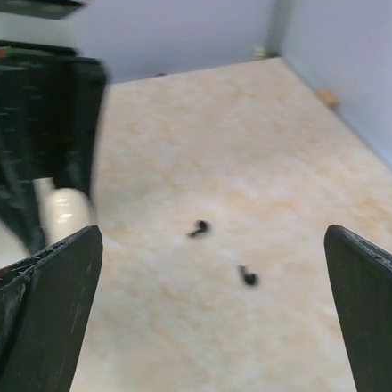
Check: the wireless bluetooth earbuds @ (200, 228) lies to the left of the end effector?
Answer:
yep
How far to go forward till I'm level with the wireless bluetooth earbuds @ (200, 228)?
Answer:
0.212 m
